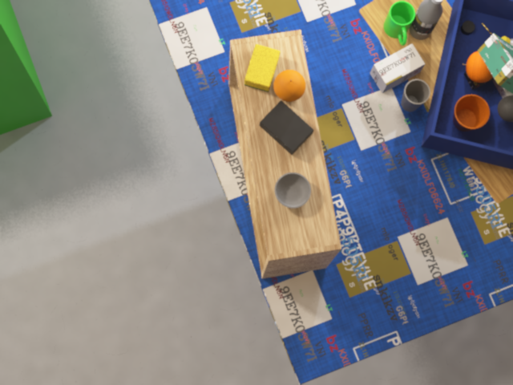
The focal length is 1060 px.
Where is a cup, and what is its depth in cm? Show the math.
Position in the image: (414, 95)
Opposite edges: (402, 106), (425, 83)
Apparent size = sqrt((425 - 402)^2 + (106 - 83)^2) = 33 px
Actual size: about 8.4 cm
Distance from the camera = focal length * actual size / apparent size = 1060 * 8.4 / 33 = 269.8 cm
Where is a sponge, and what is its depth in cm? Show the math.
Position in the image: (262, 67)
Opposite edges: (255, 88), (268, 47)
Apparent size = sqrt((268 - 255)^2 + (88 - 47)^2) = 43 px
Actual size: about 9.5 cm
Distance from the camera = focal length * actual size / apparent size = 1060 * 9.5 / 43 = 234.2 cm
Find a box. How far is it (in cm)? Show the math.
Position in the image: (397, 68)
Opposite edges: (375, 80), (419, 56)
Apparent size = sqrt((419 - 375)^2 + (80 - 56)^2) = 50 px
Actual size: about 12.6 cm
Distance from the camera = focal length * actual size / apparent size = 1060 * 12.6 / 50 = 267.1 cm
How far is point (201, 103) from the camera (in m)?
2.711
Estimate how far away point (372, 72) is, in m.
2.721
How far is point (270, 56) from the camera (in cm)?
235.6
